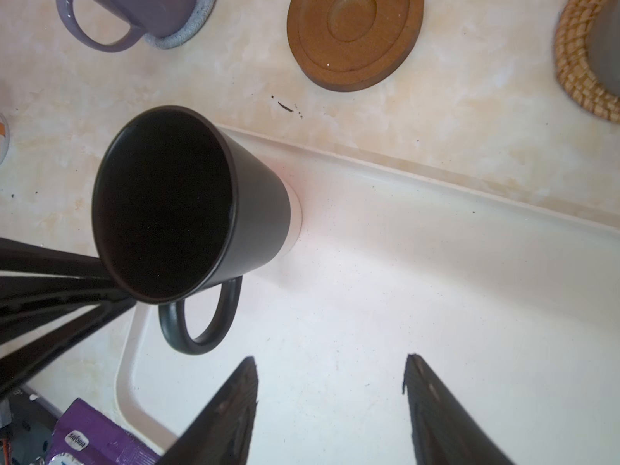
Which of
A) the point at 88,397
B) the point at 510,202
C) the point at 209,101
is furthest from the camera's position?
the point at 88,397

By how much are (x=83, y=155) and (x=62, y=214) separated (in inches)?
2.65

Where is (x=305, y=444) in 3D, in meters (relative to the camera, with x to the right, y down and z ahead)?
(-0.002, 0.155, 0.211)

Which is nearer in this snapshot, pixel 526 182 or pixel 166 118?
pixel 166 118

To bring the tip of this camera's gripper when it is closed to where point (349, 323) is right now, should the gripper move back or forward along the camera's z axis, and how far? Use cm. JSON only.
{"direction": "forward", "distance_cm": 10.5}

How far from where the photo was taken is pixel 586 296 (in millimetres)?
149

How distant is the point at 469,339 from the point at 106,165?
0.239 meters

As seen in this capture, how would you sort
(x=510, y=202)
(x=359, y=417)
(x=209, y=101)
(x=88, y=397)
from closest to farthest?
(x=510, y=202), (x=359, y=417), (x=209, y=101), (x=88, y=397)

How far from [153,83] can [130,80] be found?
0.034m

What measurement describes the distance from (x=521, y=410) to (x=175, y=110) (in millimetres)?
258

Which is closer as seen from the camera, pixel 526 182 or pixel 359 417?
pixel 526 182

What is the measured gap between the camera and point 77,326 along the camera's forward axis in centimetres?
13.4

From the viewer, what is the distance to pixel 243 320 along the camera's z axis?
9.17 inches

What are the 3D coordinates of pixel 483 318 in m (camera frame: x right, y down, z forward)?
(0.117, 0.054, 0.168)

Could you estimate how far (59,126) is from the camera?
32.9 centimetres

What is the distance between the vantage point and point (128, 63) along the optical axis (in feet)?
0.966

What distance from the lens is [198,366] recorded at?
0.248 m

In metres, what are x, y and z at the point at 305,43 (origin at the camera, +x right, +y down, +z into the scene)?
(-0.003, -0.146, 0.210)

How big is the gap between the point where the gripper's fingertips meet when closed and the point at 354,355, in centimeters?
11.4

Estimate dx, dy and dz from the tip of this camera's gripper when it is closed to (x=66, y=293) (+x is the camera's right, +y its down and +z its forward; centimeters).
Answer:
(-11.1, -2.2, 2.7)

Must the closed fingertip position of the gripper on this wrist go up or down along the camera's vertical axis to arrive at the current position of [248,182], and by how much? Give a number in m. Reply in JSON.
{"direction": "up", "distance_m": 0.069}

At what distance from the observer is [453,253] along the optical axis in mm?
176

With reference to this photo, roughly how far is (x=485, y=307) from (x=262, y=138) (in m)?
0.206

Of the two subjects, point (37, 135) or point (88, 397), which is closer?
point (88, 397)

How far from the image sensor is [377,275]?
19.4 centimetres

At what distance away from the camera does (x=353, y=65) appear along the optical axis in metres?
0.196

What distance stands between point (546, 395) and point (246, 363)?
7.45 inches
